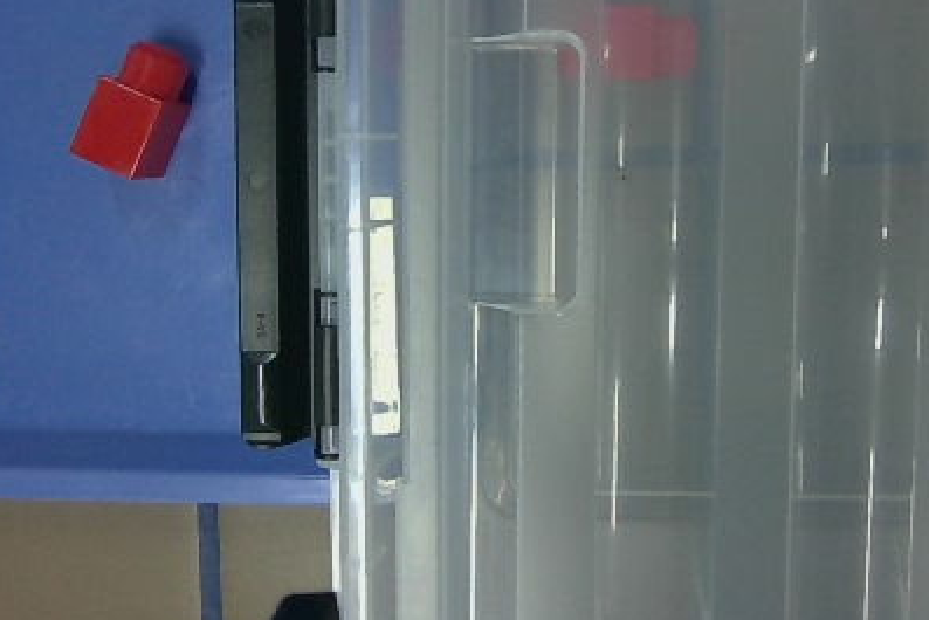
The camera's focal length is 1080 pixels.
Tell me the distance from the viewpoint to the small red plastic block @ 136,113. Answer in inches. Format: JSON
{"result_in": 18.4}
